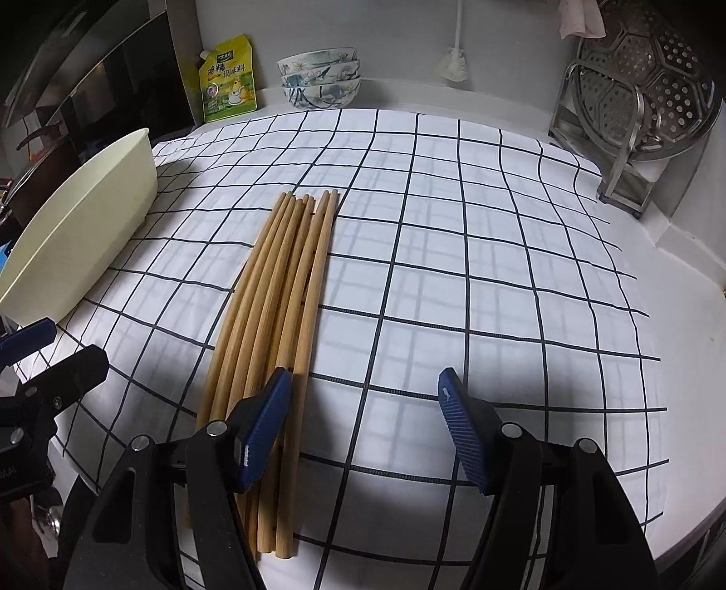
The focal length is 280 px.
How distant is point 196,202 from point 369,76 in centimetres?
36.1

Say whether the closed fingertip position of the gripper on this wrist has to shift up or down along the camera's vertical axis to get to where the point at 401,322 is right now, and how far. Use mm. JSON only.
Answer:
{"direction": "up", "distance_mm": 30}

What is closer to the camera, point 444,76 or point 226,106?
point 444,76

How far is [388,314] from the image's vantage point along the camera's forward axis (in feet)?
0.488

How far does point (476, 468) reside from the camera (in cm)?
6.6

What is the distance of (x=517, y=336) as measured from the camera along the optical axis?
0.450 ft

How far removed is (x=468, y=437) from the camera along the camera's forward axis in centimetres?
7.8

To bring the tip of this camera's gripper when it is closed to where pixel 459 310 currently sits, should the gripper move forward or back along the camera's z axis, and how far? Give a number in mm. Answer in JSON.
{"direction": "forward", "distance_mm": 19}

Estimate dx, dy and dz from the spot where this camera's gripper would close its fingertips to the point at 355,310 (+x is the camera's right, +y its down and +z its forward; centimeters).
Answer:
(-0.6, -3.6, 2.1)

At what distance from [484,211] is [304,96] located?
28.8 cm

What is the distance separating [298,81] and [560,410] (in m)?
0.430

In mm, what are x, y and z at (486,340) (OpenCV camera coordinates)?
(64, 16, 137)

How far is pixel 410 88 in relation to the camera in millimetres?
352

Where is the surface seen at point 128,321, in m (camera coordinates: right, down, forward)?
(-0.170, 0.008, 0.147)

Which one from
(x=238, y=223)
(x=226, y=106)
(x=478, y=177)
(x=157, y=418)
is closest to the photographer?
(x=157, y=418)

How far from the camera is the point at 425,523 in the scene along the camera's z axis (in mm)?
90

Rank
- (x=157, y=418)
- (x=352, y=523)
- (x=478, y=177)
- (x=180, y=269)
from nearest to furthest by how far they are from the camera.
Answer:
(x=352, y=523)
(x=157, y=418)
(x=180, y=269)
(x=478, y=177)

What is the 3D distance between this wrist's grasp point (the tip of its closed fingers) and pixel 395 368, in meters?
0.016

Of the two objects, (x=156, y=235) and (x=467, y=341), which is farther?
(x=156, y=235)

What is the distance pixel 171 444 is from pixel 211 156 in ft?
1.153

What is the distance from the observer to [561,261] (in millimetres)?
167

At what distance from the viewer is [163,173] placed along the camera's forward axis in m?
0.278

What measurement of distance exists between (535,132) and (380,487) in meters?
0.535

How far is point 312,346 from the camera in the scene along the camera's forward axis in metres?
0.139

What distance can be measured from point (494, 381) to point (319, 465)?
9.2 centimetres

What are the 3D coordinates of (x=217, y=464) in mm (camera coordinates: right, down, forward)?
(-39, 41, 58)
